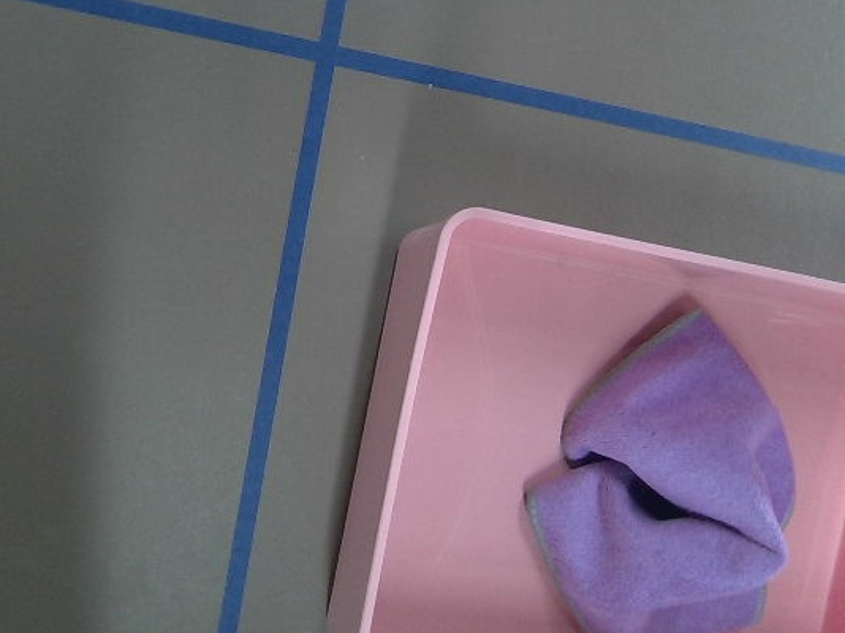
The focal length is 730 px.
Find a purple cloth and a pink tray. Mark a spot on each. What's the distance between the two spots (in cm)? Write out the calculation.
Purple cloth: at (678, 492), depth ≈ 39.0 cm
Pink tray: at (450, 405), depth ≈ 39.5 cm
Offset in the image plane ≈ 12.9 cm
Depth offset = 39.5 − 39.0 = 0.5 cm
Straight-line distance = √(offset in the image plane² + depth offset²) = √(12.9² + 0.5²) = 12.9 cm
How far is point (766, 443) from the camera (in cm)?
40.7
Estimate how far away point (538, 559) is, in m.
0.408
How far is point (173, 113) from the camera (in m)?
0.364
